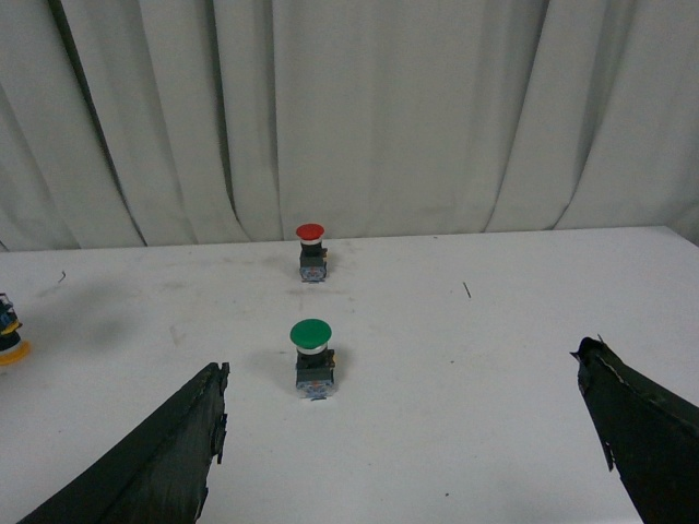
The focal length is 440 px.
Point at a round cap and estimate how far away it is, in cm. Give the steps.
Pixel: (309, 333)
Edges: (291, 334), (330, 334)
Size in pixels = 330 − 291 = 39 px
Actual size ≈ 3.6 cm
Depth = focal length × actual size ÷ size in pixels = 440 × 3.6 ÷ 39 = 40.6 cm
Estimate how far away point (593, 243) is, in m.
0.684
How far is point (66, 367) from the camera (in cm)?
47.8
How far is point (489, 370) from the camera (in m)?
0.459
